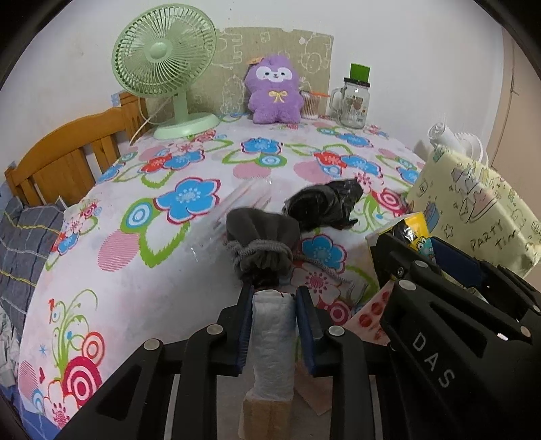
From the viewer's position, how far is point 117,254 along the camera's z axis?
0.562 ft

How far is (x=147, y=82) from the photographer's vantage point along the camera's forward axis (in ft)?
0.864

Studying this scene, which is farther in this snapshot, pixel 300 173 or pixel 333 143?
pixel 333 143

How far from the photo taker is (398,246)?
10.7 cm

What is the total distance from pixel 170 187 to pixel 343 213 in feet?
0.724

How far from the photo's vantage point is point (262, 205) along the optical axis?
0.214 metres

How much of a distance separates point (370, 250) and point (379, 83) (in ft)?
2.295

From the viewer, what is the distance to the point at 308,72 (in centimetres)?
47.3

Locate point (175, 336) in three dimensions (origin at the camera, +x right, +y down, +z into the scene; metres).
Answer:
(-0.069, 0.071, 0.124)

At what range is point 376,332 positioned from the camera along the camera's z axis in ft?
0.318

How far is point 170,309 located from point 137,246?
0.278 ft

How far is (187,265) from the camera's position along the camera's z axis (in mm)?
169

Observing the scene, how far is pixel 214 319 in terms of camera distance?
0.450ft

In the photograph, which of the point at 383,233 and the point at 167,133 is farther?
the point at 167,133

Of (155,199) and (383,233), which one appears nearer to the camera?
(383,233)

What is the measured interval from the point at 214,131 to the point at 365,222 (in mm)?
379

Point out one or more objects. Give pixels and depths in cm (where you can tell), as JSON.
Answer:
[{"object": "floral tablecloth", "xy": [135, 271], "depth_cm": 15.9}, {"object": "glass jar mug", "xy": [353, 102]}, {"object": "purple plush", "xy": [272, 91], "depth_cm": 40.9}, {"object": "white rolled cloth pack", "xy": [273, 342], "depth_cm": 10.0}, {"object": "green fan", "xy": [166, 78], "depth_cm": 27.2}, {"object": "grey drawstring pouch", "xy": [262, 244], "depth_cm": 13.6}]

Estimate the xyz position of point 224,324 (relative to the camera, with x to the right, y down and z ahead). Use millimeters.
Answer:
(-20, 37, 81)
